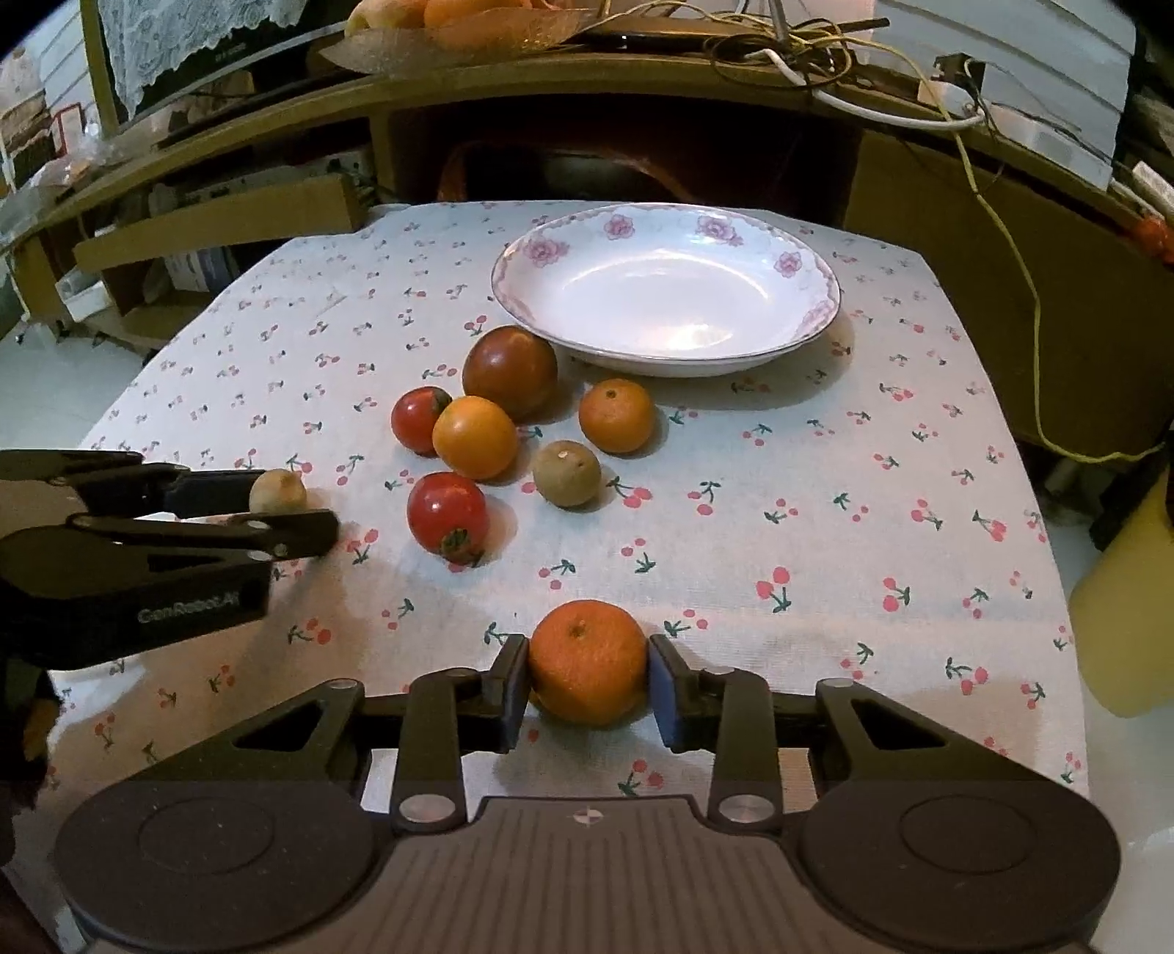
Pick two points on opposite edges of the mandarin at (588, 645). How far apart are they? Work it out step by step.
Real size ~ 3.5 cm
Opposite edges: (588, 599), (588, 727)
Apparent size = 727 - 599 = 128 px
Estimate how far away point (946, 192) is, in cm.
30.1
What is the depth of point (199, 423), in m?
0.26
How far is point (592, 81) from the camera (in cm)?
31.1
